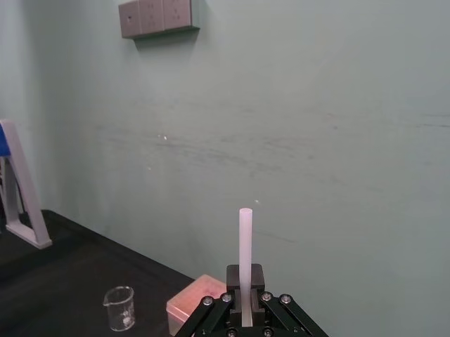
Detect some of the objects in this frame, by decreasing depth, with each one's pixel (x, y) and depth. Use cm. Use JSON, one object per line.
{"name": "electrical outlet box", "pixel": [138, 18], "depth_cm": 74.8}
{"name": "white plastic stand", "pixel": [14, 168], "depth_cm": 57.1}
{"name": "glass beaker", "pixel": [118, 300], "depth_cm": 41.1}
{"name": "pink plastic box", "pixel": [180, 307], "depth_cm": 37.3}

